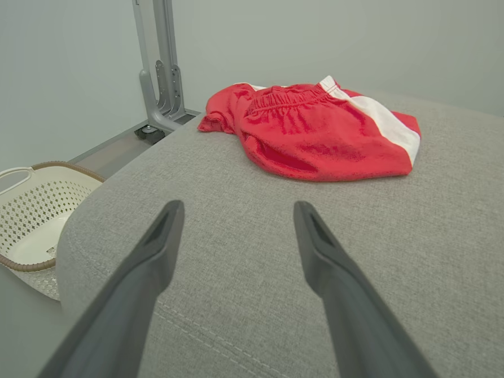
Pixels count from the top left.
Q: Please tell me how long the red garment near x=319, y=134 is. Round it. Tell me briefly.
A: 19 cm, roughly.
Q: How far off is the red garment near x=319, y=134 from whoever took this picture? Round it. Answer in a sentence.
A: It's roughly 26 cm from the lens.
